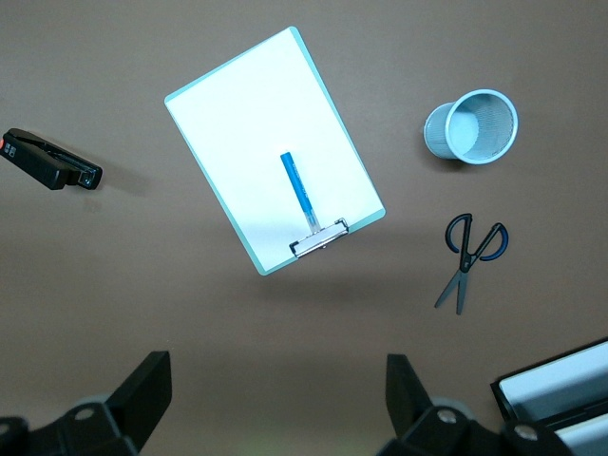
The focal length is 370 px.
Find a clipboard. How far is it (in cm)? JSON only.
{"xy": [243, 114], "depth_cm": 54.7}
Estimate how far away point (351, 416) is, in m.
0.63
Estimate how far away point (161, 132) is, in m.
0.56
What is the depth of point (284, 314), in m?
0.60
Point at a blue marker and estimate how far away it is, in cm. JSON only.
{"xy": [296, 189], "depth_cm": 55.1}
